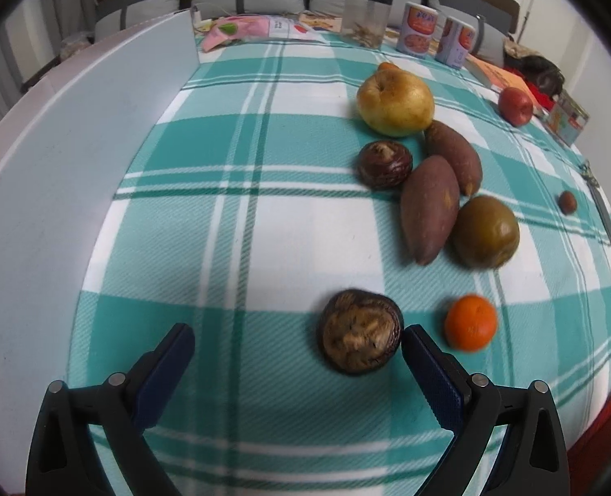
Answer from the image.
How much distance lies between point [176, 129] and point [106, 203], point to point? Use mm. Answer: About 97 mm, straight-line.
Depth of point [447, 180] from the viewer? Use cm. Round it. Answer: It's 13 cm away.
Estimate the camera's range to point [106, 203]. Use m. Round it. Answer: The depth is 0.15 m.
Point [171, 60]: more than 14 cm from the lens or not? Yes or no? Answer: Yes.
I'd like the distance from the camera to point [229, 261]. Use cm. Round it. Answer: 14 cm.
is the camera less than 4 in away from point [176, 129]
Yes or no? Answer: No.
